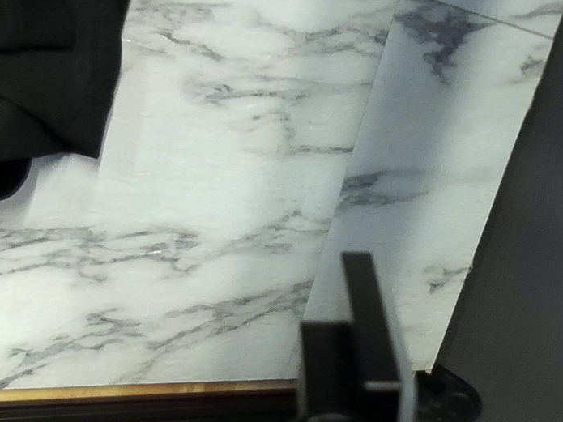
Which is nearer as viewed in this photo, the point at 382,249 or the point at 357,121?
the point at 357,121

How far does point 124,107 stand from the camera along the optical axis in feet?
1.55

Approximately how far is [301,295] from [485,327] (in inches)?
7.27

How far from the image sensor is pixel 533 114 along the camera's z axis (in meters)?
0.67

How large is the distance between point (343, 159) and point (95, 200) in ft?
0.57

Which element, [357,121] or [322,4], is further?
[357,121]

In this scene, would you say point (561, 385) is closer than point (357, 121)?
No

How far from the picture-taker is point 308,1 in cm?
51.5

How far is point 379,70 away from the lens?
0.56m

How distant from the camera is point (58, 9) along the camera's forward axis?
1.348ft

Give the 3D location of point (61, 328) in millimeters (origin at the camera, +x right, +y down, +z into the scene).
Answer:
(-129, 69, 495)

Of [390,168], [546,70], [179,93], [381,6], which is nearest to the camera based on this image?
[179,93]

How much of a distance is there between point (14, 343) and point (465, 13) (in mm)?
360

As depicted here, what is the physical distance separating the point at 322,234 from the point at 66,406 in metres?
0.20

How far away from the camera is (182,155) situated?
1.646 ft

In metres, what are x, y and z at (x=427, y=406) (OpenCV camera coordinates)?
(0.117, 0.157, 0.681)

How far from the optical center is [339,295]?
607mm

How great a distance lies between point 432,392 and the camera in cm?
69.5

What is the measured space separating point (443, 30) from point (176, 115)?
0.20 meters

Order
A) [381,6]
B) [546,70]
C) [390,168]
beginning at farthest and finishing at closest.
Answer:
1. [546,70]
2. [390,168]
3. [381,6]

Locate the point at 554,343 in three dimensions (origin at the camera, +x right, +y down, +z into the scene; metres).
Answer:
(0.206, 0.100, 0.644)

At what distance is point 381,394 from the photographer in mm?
106

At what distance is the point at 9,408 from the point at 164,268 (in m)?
0.12
